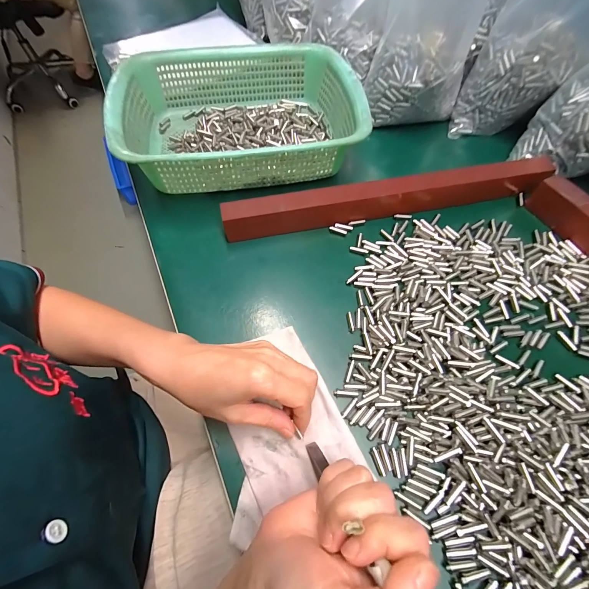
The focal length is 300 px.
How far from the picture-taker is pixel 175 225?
352 mm

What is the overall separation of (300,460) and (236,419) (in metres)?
0.064

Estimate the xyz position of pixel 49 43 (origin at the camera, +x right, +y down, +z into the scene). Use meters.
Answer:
(-1.472, -1.506, 1.779)

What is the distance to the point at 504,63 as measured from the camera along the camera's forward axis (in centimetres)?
37.9

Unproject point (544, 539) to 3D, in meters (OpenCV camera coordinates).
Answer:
(0.172, 0.169, 0.203)

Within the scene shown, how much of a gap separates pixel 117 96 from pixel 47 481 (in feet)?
1.249

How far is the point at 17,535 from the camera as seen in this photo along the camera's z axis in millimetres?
128

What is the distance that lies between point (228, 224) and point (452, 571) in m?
0.344

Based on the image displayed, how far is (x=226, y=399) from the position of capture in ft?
0.691

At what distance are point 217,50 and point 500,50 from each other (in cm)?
36.9

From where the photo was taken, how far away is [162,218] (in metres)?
0.355

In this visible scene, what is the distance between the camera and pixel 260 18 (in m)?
0.574

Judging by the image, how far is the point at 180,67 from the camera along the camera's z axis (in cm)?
40.7

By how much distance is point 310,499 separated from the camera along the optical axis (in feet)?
0.624

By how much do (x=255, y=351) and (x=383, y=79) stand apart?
0.415 metres

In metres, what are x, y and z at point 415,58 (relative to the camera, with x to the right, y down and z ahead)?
(0.155, -0.305, 0.390)

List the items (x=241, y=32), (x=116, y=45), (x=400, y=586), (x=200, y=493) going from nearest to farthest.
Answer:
1. (x=400, y=586)
2. (x=200, y=493)
3. (x=116, y=45)
4. (x=241, y=32)

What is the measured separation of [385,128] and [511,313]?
32.2cm

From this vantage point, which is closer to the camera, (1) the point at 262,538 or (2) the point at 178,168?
(1) the point at 262,538

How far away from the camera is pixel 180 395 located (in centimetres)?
21.5

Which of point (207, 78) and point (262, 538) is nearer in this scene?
point (262, 538)

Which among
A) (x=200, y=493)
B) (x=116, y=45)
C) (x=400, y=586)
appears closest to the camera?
(x=400, y=586)

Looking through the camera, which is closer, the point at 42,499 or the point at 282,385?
the point at 42,499
